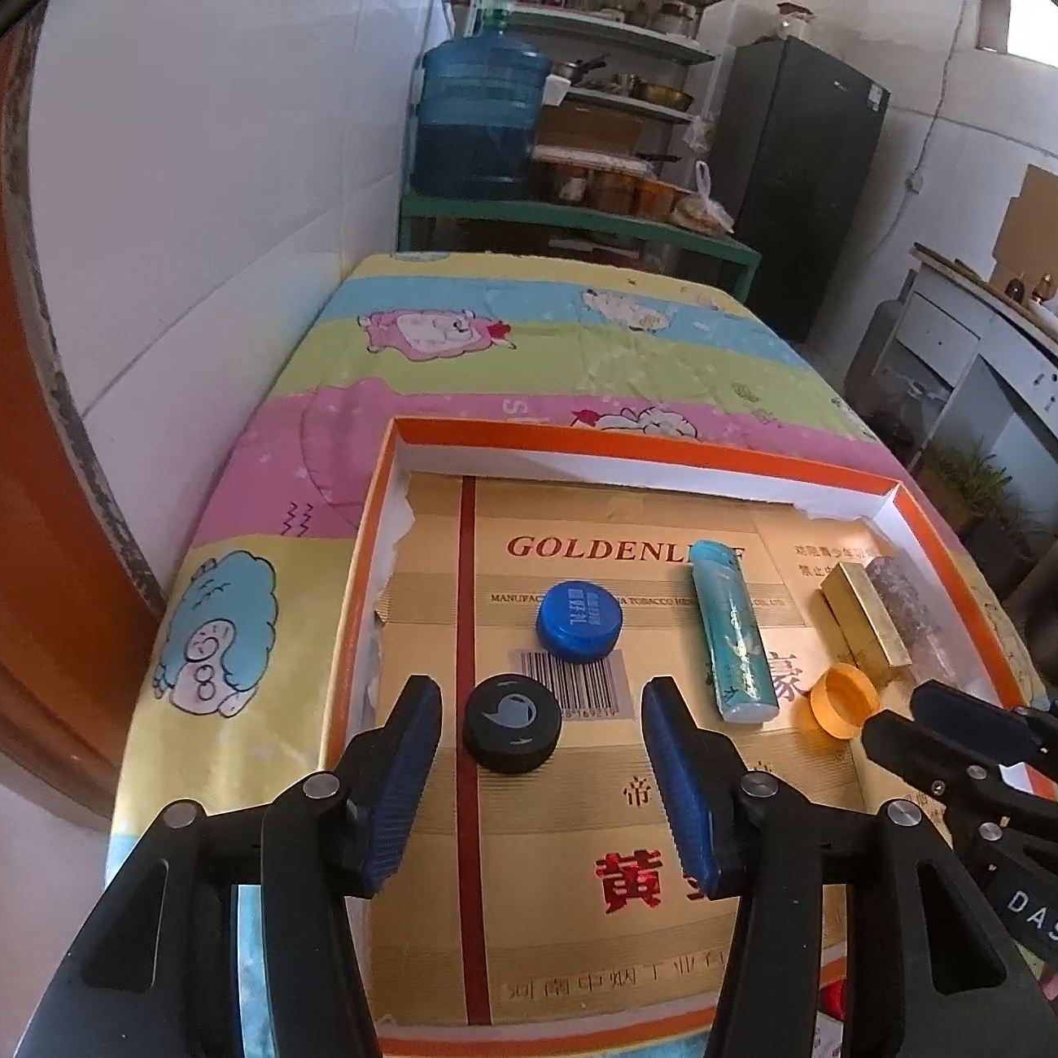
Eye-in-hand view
If this photo were placed immediately to the right of another photo, would the gold bar-shaped box located at <863, 618> be closer to the join than to this photo's outer edge?
A: no
B: yes
A
If the photo were flipped horizontally, which side would the gold bar-shaped box located at <863, 618> be on, right or left?
A: right
B: left
B
